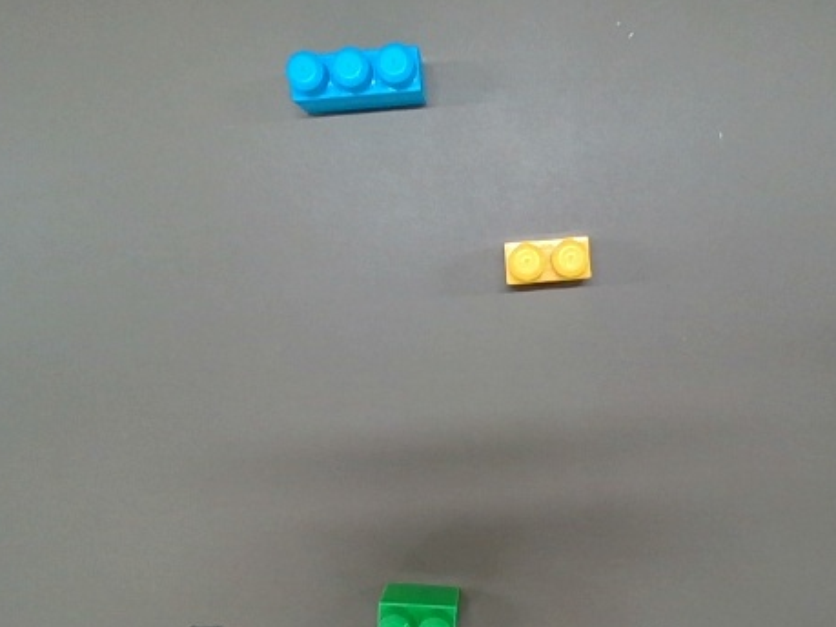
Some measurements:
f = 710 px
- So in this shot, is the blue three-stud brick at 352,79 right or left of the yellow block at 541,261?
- Left
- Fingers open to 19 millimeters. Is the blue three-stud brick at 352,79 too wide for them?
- Yes
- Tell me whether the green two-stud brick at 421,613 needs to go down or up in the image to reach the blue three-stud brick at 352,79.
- Up
